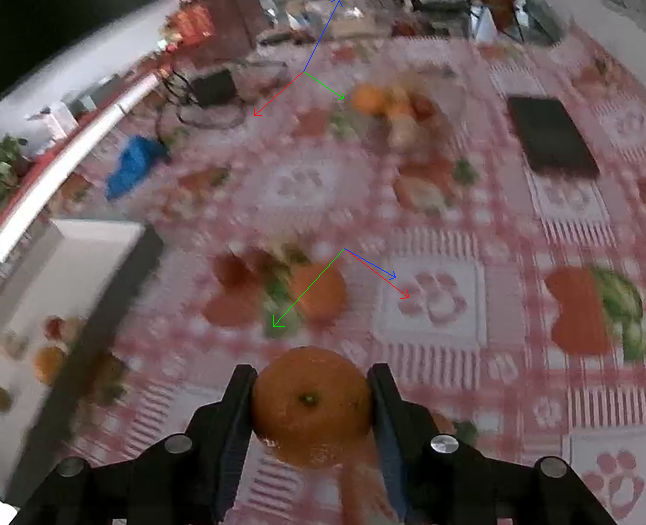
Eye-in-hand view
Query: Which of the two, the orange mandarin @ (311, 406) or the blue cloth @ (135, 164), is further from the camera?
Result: The blue cloth
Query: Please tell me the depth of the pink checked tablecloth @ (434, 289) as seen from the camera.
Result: 25 cm
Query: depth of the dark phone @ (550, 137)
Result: 32 cm
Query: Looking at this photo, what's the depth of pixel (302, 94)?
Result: 49 cm
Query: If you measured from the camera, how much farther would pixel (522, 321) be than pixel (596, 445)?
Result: 6 cm
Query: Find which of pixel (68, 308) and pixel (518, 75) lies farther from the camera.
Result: Pixel (518, 75)
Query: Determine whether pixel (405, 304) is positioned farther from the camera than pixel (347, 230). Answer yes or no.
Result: No
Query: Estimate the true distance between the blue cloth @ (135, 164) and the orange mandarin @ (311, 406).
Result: 46 cm
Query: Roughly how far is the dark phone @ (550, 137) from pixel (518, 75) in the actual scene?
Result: 19 cm
